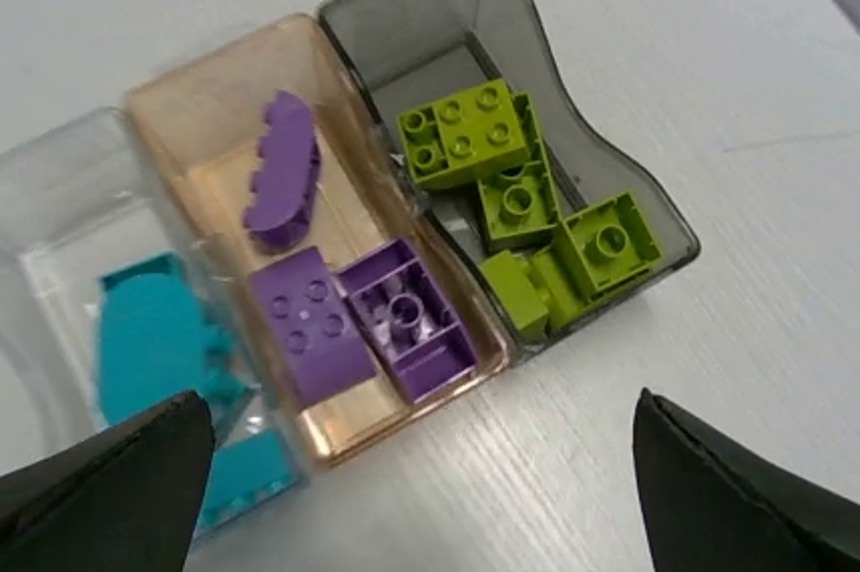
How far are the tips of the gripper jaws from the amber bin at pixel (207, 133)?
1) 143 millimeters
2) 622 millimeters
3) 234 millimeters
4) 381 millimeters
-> 3
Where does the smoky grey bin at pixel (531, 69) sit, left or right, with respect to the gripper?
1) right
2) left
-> 1
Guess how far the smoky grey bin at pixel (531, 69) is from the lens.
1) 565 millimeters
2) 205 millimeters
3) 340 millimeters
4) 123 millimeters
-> 3
